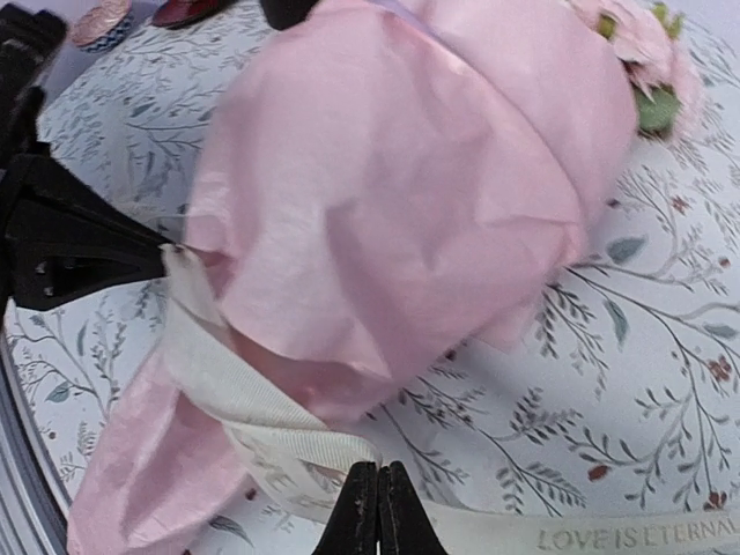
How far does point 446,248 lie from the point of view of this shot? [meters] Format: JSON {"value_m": 0.133}
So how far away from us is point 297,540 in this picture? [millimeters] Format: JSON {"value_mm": 160}
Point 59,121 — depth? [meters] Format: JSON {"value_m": 0.393}
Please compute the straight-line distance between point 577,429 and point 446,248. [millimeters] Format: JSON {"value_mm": 113}
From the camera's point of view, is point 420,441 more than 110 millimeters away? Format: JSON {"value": true}
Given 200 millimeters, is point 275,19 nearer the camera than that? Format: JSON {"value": false}
